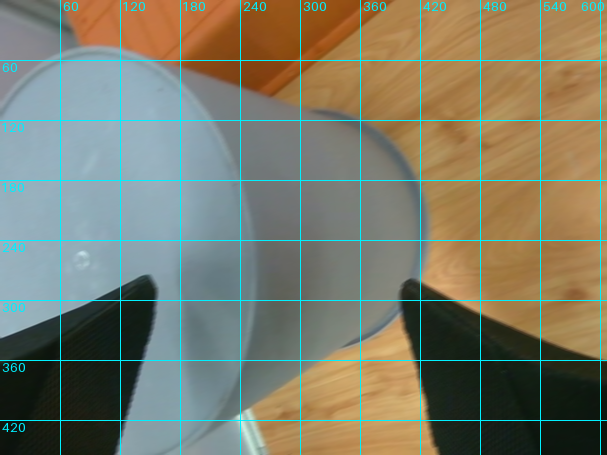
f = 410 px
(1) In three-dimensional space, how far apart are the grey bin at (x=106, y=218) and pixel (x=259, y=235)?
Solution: approximately 7.6 centimetres
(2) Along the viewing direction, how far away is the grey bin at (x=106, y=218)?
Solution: approximately 17.8 centimetres
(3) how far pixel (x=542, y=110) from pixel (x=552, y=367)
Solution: approximately 33.3 centimetres
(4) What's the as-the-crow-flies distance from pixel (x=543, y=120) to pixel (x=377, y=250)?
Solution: approximately 18.7 centimetres
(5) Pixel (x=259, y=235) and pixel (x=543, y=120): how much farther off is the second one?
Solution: approximately 19.1 centimetres
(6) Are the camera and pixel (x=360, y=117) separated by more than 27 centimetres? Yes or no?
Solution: yes
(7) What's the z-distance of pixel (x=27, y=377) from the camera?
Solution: approximately 7.0 centimetres
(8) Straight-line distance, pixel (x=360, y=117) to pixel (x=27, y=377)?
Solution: approximately 37.5 centimetres
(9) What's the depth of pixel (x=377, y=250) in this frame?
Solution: approximately 28.5 centimetres
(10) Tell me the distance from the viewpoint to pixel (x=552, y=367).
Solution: approximately 7.3 centimetres
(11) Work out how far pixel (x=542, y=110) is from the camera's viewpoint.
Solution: approximately 34.4 centimetres
